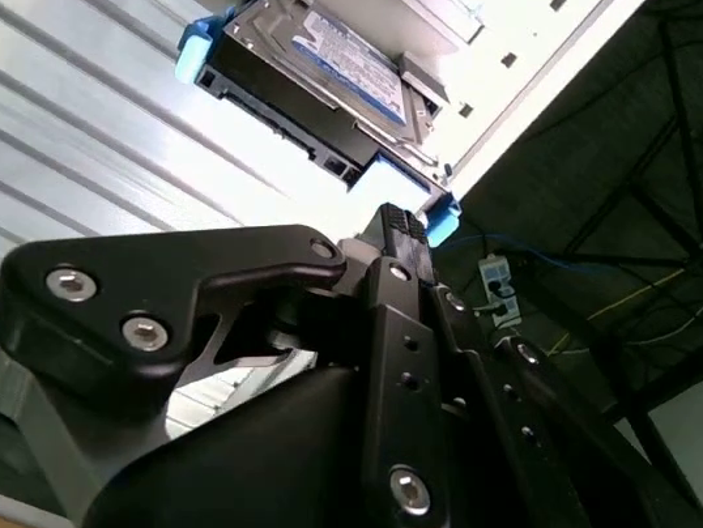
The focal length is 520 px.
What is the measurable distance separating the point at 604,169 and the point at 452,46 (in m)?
1.065

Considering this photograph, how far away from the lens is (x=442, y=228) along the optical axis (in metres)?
0.200

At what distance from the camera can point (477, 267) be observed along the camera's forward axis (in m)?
1.391

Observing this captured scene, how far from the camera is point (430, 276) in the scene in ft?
0.453

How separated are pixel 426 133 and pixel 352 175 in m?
0.058

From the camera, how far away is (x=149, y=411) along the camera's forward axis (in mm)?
73

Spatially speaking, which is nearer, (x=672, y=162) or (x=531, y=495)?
(x=531, y=495)

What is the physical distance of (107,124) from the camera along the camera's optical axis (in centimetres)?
35.2

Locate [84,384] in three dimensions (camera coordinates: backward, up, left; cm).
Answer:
(-6.9, -1.6, 3.6)

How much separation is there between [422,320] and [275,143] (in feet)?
0.861

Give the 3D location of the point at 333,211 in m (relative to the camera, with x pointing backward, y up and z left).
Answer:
(-0.384, 0.039, 0.013)

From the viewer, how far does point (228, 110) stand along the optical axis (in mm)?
345

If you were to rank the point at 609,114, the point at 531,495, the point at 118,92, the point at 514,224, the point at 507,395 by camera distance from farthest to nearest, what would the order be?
the point at 514,224 → the point at 609,114 → the point at 118,92 → the point at 507,395 → the point at 531,495

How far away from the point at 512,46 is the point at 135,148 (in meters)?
0.258

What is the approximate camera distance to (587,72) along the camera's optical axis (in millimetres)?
1110

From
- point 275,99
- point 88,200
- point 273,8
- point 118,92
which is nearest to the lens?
point 275,99

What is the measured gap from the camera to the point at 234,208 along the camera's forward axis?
38.4 centimetres

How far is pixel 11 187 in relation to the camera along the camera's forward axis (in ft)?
1.245

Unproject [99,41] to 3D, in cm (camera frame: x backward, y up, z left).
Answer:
(-32.3, 13.8, 15.6)

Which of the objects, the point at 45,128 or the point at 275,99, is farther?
the point at 45,128

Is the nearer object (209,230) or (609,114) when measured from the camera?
(209,230)

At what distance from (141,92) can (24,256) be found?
30.3 cm

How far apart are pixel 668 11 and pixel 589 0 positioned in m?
0.964
